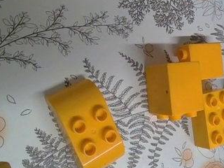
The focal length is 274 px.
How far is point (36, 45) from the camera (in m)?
0.181
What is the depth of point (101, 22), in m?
0.206
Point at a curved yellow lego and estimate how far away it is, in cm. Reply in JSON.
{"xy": [86, 126], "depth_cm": 17.2}
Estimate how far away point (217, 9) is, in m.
0.273
